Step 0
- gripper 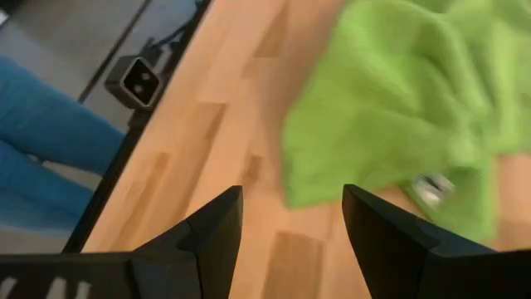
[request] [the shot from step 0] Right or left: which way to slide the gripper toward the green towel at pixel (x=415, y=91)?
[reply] right
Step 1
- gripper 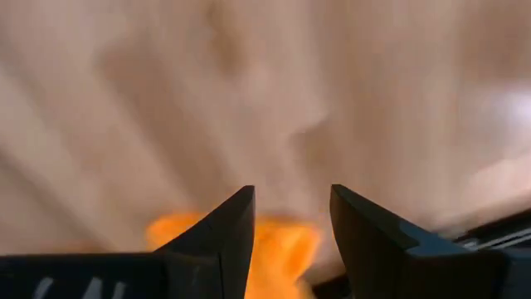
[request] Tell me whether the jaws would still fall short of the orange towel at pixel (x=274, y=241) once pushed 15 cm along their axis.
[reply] No.
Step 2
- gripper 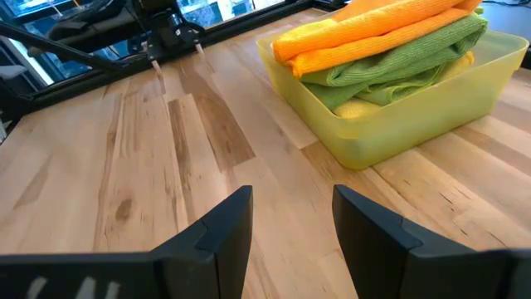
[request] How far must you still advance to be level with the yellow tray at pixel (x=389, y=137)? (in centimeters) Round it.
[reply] 12
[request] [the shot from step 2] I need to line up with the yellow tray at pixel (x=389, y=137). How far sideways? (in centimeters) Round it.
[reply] right by 9
